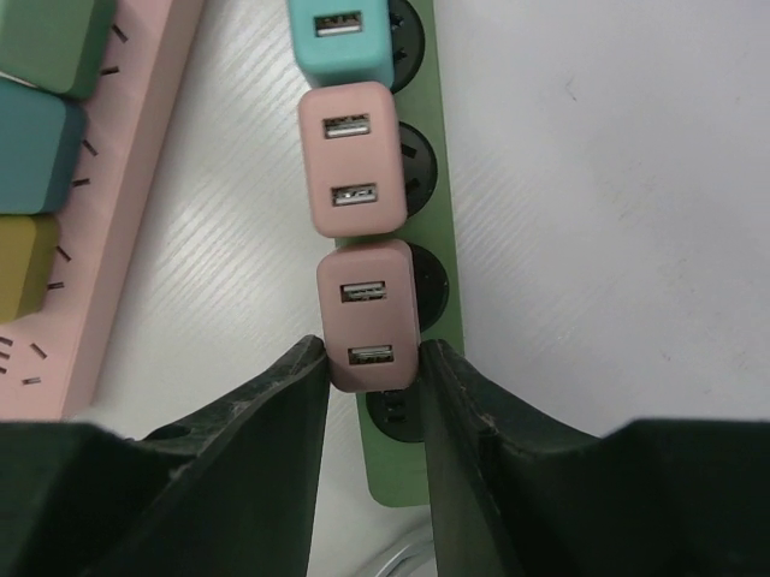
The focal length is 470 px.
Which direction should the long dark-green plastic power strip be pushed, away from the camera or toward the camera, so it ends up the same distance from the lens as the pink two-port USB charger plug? toward the camera
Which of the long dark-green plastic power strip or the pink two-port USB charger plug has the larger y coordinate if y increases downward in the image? the long dark-green plastic power strip
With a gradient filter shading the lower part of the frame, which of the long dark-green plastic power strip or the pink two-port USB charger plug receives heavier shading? the long dark-green plastic power strip
